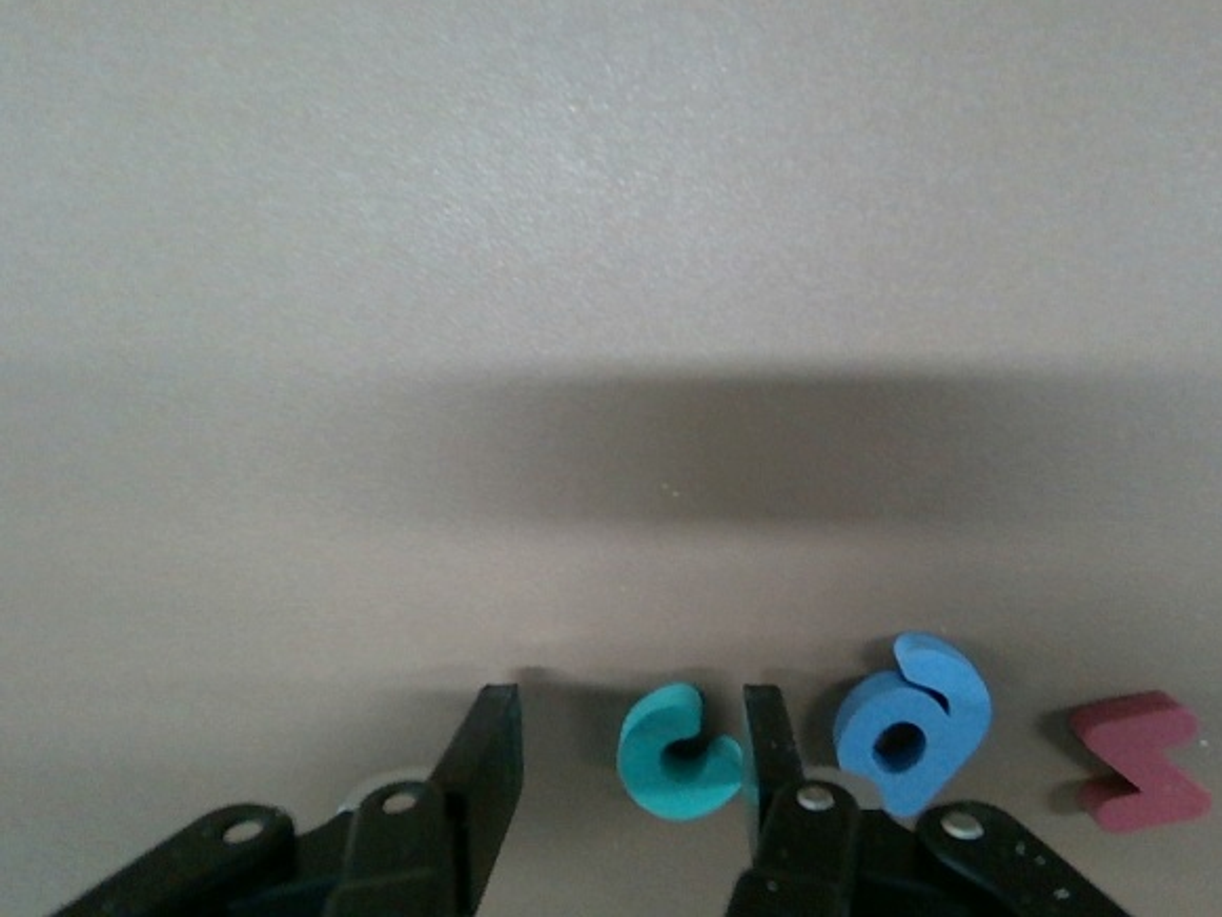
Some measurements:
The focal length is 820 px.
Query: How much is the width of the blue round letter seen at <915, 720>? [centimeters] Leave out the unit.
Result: 3.2
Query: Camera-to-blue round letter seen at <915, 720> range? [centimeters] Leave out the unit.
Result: 15.8
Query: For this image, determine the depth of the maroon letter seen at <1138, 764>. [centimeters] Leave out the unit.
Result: 15.9
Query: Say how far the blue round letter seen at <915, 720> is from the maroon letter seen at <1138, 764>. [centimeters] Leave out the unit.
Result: 4.6
